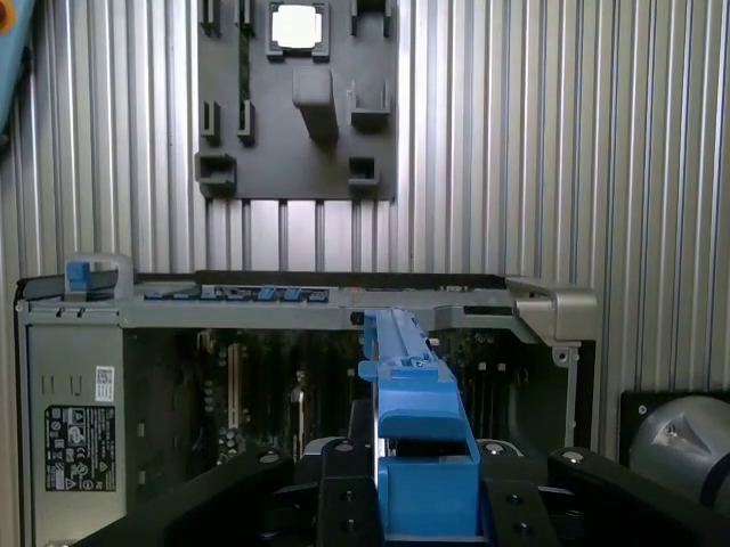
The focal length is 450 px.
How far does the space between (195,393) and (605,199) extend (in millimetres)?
487

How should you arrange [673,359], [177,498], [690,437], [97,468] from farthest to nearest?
[673,359], [690,437], [97,468], [177,498]

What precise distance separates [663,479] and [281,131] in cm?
54.8

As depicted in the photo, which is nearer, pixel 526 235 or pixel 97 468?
pixel 97 468

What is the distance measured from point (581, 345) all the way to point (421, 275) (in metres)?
0.185

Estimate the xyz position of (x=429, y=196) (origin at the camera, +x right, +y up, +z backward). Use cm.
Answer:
(7.0, 9.0, -48.9)

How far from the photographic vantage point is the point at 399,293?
398 mm

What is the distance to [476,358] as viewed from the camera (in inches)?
19.08

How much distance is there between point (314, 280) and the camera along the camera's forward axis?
473mm

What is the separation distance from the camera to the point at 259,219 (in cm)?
48.1

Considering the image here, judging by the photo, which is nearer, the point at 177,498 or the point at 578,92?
the point at 177,498

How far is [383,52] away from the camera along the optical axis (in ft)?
1.545

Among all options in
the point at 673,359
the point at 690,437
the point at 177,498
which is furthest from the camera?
the point at 673,359

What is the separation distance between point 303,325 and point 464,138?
292 mm

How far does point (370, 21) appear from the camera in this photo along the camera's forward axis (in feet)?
1.538

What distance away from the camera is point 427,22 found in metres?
0.481

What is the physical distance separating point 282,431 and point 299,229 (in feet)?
0.710

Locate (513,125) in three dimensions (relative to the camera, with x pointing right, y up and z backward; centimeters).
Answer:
(16.2, 16.8, -48.9)

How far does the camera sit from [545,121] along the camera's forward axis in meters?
0.490

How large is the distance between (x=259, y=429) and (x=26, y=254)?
306 mm

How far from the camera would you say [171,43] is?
470mm

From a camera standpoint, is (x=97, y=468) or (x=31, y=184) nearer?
(x=97, y=468)

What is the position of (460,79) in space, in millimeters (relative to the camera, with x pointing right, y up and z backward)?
(103, 217, -485)
